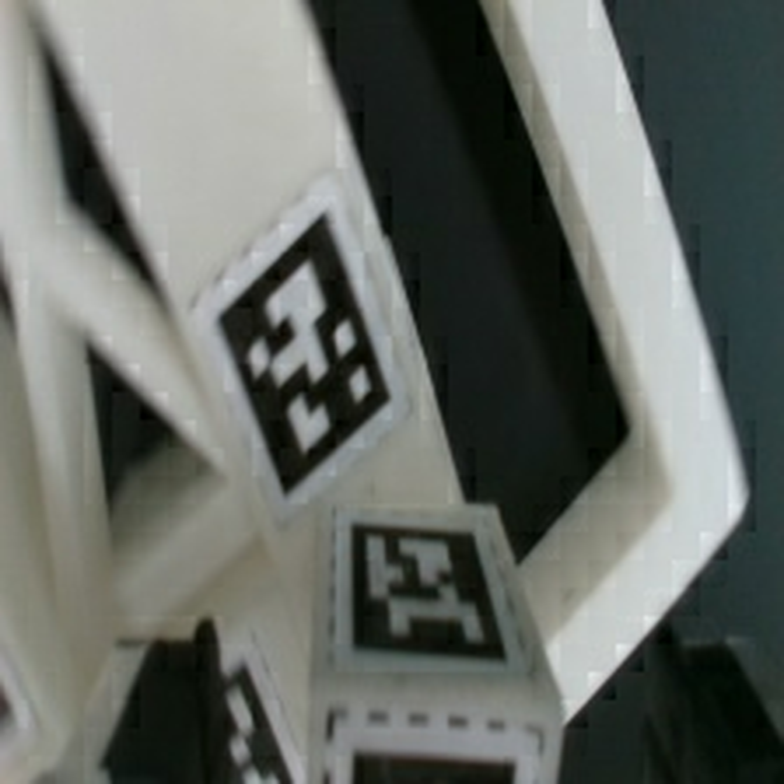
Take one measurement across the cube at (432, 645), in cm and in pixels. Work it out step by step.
Real size ≈ 3.0 cm
Edges: (313, 645), (540, 645)
Size in pixels = 540 − 313 = 227 px
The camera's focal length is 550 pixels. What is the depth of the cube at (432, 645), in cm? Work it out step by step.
Depth = focal length × real size / size in pixels = 550 × 3.0 / 227 = 7.3 cm
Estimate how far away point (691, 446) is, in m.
0.178
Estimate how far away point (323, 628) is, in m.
0.072
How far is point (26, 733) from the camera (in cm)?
9.7
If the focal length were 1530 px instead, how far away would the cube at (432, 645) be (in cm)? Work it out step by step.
Depth = focal length × real size / size in pixels = 1530 × 3.0 / 227 = 20.2 cm
